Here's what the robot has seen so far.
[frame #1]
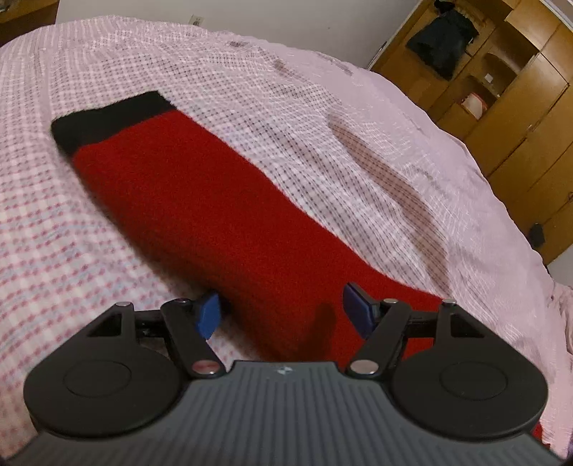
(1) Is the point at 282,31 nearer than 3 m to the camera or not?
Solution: yes
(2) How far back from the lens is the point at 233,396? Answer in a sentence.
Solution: The point at 233,396 sits about 0.05 m away.
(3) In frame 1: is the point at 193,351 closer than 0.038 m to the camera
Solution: no
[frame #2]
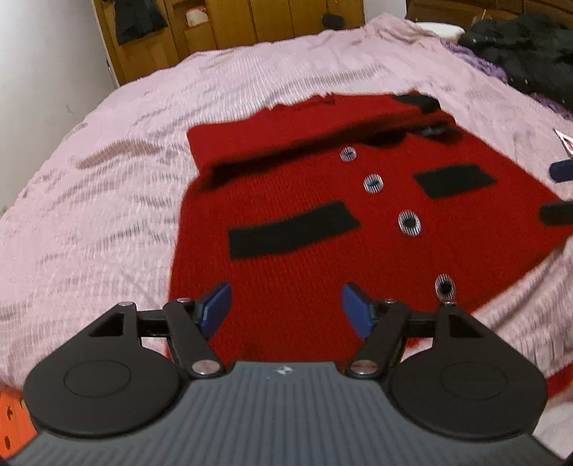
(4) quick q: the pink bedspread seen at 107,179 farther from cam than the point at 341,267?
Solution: yes
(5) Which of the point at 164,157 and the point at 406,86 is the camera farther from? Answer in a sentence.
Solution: The farther one is the point at 406,86.
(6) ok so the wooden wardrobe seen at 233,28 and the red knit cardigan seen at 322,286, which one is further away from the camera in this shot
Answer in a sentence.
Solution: I think the wooden wardrobe.
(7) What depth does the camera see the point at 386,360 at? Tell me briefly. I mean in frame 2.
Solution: 0.06 m, roughly.
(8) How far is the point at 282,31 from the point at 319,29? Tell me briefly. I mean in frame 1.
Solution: Approximately 0.44 m.
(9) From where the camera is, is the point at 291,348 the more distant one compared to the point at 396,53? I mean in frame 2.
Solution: no
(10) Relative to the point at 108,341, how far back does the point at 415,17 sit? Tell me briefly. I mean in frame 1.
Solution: Just about 2.29 m.
